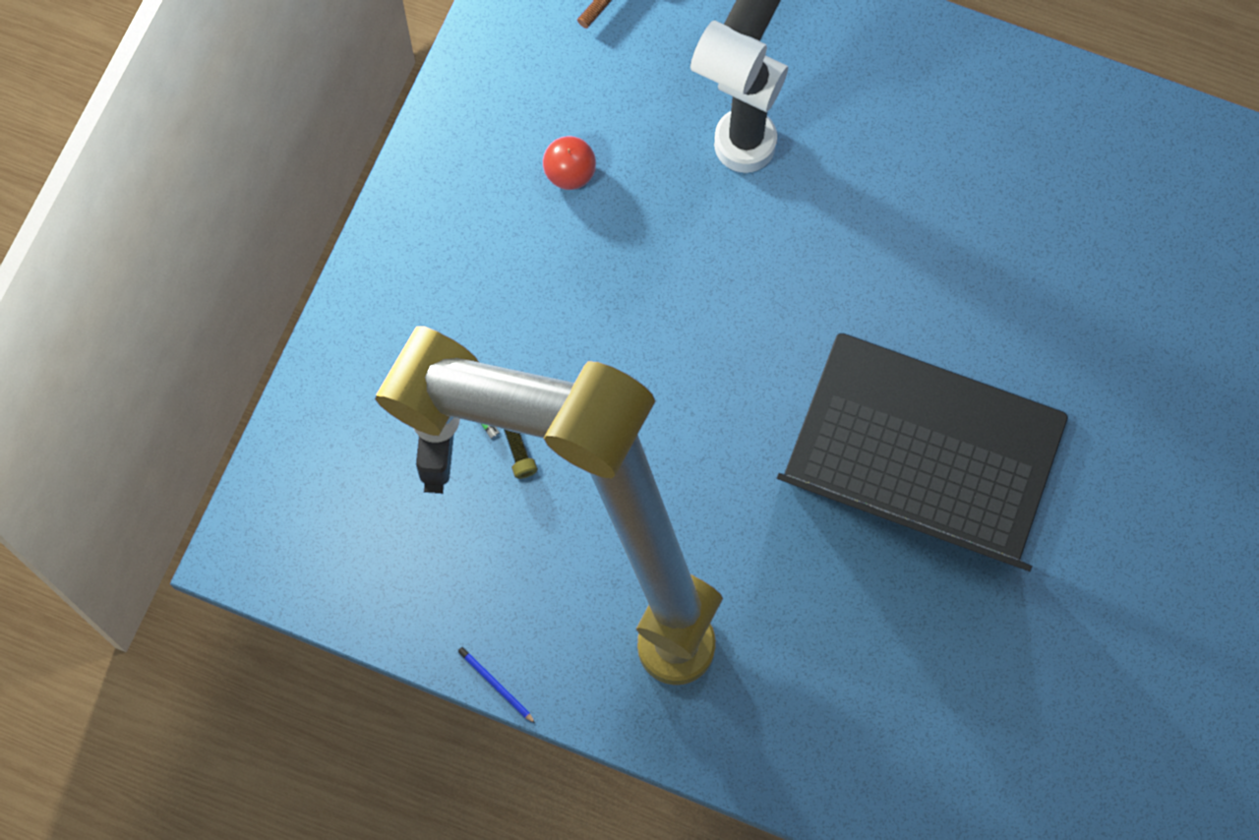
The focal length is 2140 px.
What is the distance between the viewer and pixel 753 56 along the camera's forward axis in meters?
2.396

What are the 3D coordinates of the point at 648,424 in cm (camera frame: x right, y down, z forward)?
(2.4, 0.6, 270.7)

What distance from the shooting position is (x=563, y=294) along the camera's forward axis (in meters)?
2.762

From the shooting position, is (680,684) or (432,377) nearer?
(432,377)

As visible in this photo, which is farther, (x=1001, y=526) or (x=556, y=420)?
(x=1001, y=526)

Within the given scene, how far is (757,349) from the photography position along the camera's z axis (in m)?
2.738

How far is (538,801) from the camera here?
11.118 ft

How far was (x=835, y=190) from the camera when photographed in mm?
2808

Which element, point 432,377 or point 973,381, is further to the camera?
point 973,381

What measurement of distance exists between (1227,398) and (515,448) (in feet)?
2.969

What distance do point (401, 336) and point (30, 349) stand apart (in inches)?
18.07

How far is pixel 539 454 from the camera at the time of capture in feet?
8.840

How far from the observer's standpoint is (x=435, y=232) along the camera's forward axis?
278.8cm

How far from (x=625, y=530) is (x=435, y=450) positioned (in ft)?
0.712

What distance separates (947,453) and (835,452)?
0.461 ft

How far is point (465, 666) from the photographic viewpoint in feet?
8.564

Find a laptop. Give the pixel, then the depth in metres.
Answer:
(927, 449), 2.684 metres

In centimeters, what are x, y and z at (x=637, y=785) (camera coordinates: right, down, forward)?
(1.3, 58.0, 339.7)

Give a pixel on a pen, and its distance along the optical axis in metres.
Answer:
(495, 684), 2.594 metres
